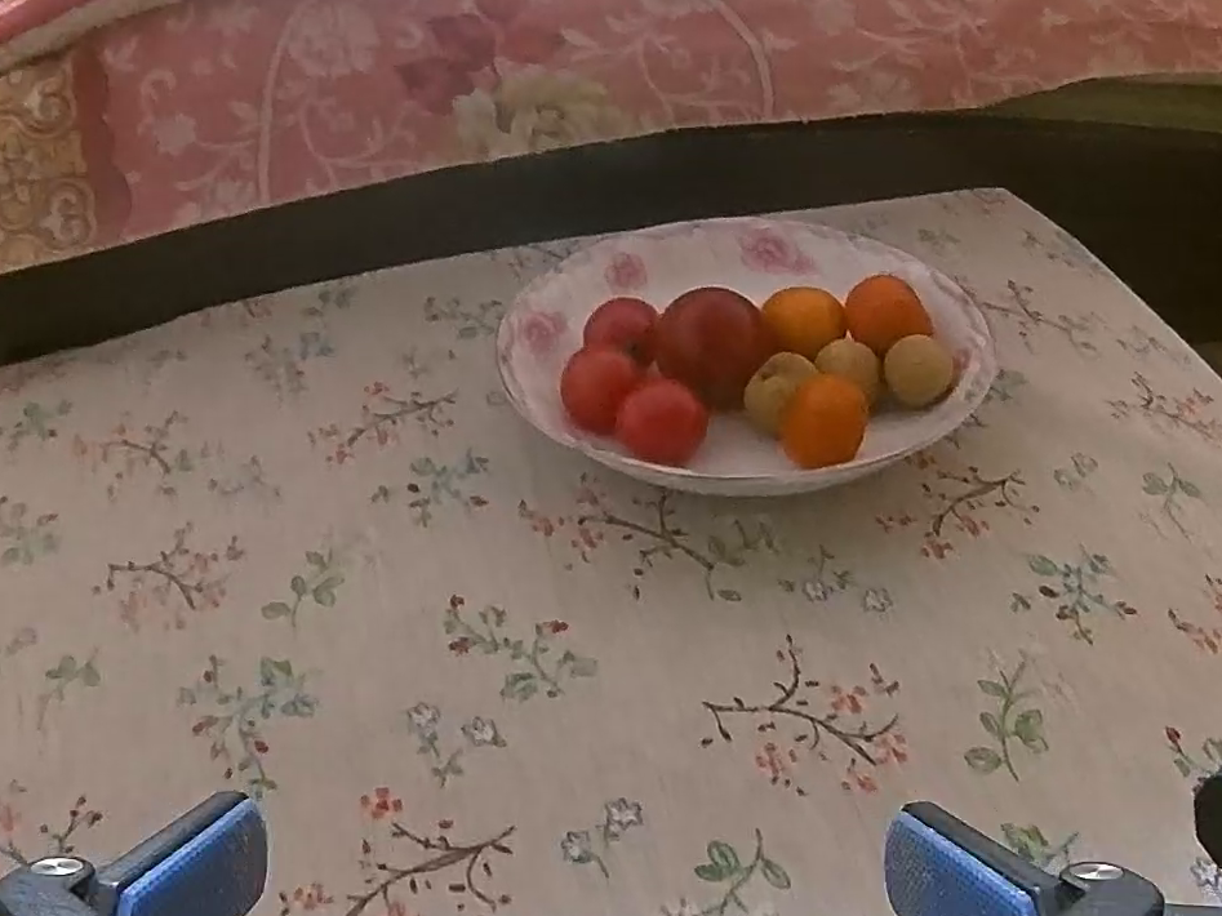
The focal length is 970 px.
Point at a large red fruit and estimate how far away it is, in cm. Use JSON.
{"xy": [710, 336], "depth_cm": 32.8}
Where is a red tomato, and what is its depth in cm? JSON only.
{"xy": [660, 423], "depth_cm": 31.3}
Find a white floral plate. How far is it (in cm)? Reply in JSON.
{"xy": [752, 254], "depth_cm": 39.8}
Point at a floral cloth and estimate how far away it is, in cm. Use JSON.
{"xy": [581, 750], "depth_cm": 25.7}
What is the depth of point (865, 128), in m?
0.436
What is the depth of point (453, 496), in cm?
33.7
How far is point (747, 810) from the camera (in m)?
0.239
